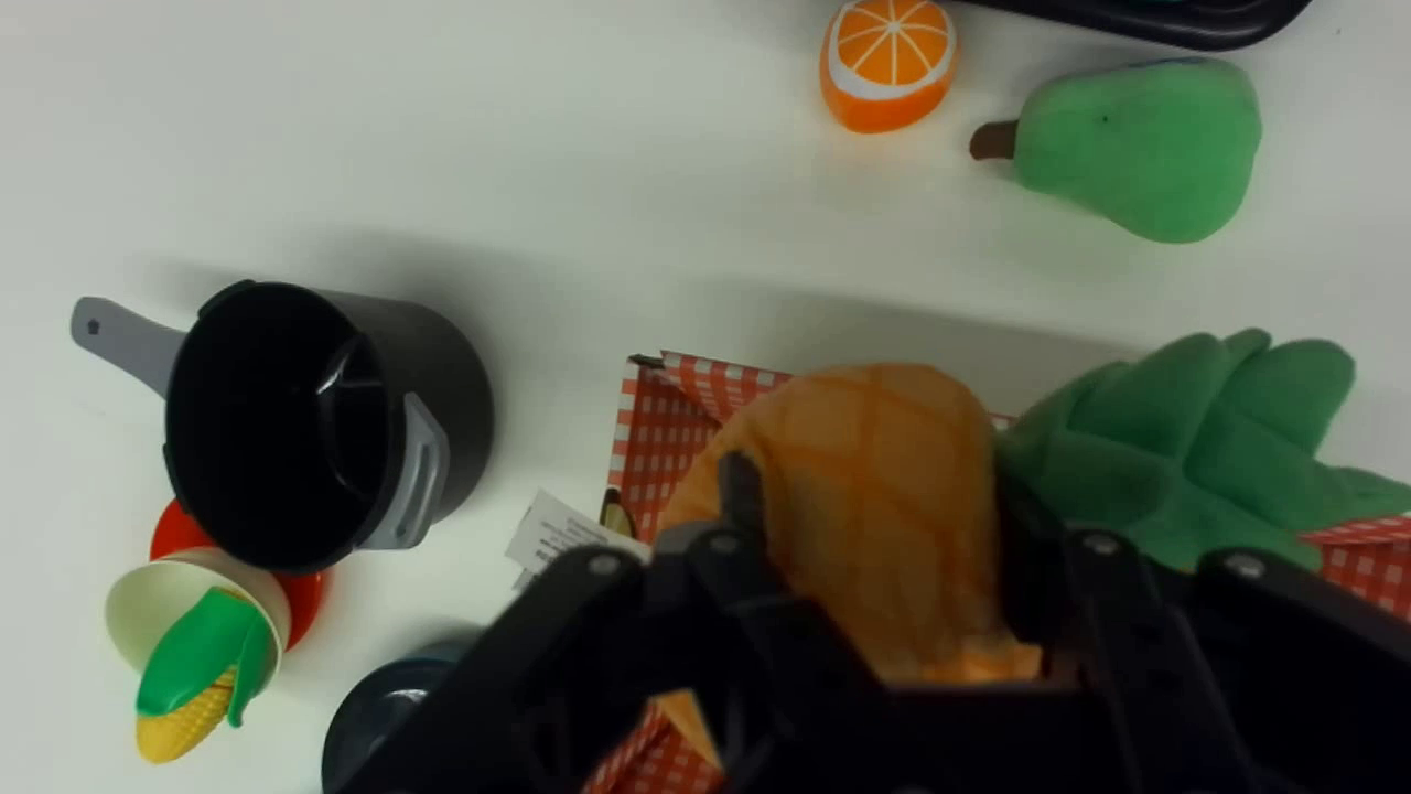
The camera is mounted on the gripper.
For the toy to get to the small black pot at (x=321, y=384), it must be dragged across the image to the left.
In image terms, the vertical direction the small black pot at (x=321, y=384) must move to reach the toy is up.
